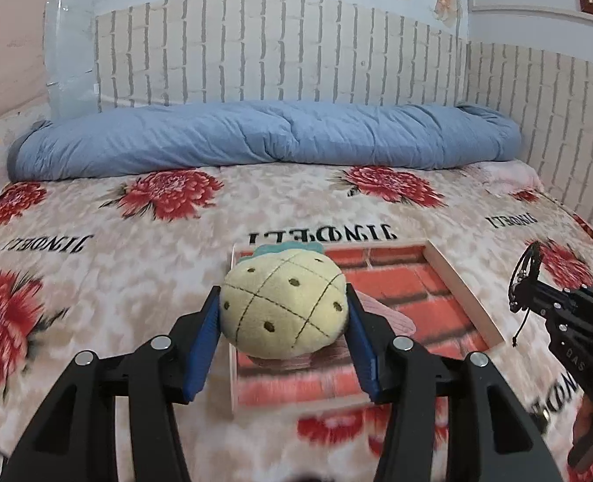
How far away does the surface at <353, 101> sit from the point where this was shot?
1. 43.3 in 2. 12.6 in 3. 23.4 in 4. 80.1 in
1
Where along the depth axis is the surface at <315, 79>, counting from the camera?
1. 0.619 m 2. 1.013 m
2
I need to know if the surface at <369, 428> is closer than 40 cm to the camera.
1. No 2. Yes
2
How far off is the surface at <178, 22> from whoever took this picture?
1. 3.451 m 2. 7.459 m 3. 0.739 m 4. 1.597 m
3
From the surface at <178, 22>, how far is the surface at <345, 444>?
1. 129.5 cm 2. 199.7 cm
1
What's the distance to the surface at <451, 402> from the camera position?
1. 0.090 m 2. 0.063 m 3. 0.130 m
2
